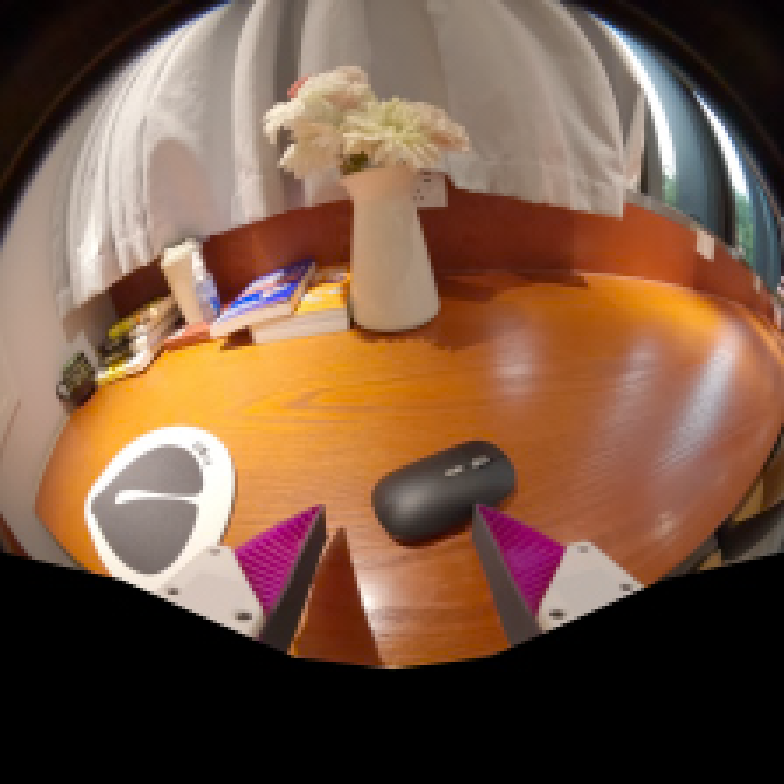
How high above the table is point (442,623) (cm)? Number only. 0.0
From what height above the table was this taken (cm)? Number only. 20.3
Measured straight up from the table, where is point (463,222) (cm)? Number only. 10.7
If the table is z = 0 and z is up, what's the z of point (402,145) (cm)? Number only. 23.9
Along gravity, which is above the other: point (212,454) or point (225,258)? point (225,258)
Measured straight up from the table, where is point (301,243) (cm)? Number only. 10.1
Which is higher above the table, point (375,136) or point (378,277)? point (375,136)
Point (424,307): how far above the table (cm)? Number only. 2.8
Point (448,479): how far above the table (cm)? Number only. 3.1
